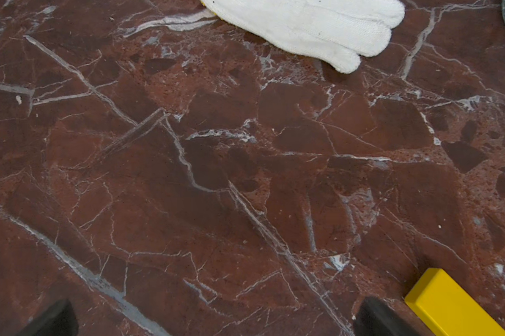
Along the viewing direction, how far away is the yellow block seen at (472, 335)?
17.0cm
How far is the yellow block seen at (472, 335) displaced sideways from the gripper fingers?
right: 15.3cm
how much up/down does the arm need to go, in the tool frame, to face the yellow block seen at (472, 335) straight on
down: 8.0cm
